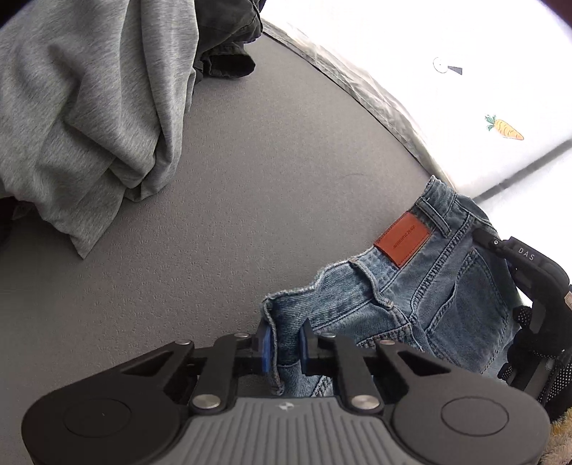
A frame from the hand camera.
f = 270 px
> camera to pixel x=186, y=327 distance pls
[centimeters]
17.4
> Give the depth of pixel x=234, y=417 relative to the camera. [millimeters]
50
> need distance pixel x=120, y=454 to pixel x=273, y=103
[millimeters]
361
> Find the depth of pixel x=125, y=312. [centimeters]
16.0
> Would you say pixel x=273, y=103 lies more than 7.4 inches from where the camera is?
Yes.
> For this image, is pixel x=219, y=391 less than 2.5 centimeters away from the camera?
No.
